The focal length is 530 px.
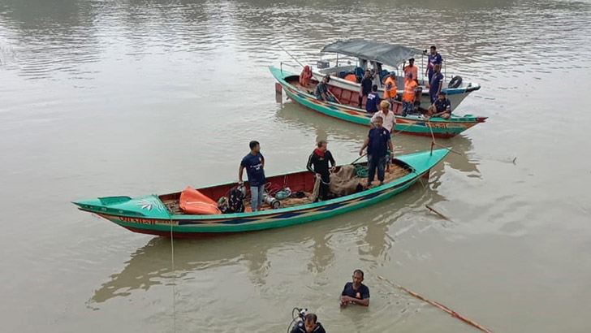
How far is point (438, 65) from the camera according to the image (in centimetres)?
1537

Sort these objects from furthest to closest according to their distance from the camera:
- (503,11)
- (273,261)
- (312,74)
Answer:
(503,11), (312,74), (273,261)

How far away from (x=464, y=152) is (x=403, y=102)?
2344mm

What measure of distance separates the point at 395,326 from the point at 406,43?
80.0 ft

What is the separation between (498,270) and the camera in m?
9.31

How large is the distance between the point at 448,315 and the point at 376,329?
1.18 metres

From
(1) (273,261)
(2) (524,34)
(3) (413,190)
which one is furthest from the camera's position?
(2) (524,34)

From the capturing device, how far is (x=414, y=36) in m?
31.9

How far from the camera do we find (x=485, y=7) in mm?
44312

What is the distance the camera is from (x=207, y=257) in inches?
386

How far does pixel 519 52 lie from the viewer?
1064 inches

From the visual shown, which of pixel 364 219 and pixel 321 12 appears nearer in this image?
pixel 364 219

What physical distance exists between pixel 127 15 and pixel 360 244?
37934 millimetres

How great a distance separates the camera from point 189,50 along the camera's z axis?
94.1 ft

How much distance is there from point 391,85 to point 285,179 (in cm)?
594

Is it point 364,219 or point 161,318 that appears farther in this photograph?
point 364,219

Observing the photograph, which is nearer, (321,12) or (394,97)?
(394,97)

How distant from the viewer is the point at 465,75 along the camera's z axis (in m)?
22.6

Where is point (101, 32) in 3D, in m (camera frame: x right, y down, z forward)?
(-12.89, -8.94, 35.06)

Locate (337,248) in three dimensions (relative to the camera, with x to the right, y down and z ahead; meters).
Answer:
(0.80, 1.57, 10.14)

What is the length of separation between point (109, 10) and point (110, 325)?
140 feet

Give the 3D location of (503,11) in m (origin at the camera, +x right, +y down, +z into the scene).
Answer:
(16.67, -12.38, 42.19)

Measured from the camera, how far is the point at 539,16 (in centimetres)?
3959
